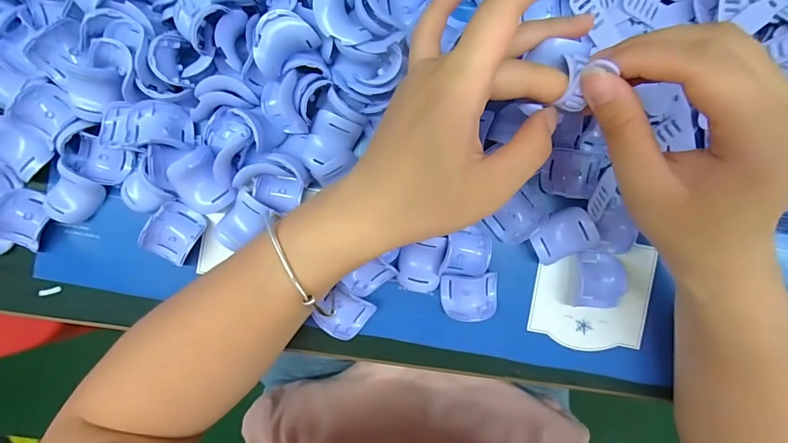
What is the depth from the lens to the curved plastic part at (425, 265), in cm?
25.8
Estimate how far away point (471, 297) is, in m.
0.255
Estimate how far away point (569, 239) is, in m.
0.246
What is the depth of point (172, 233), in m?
0.251
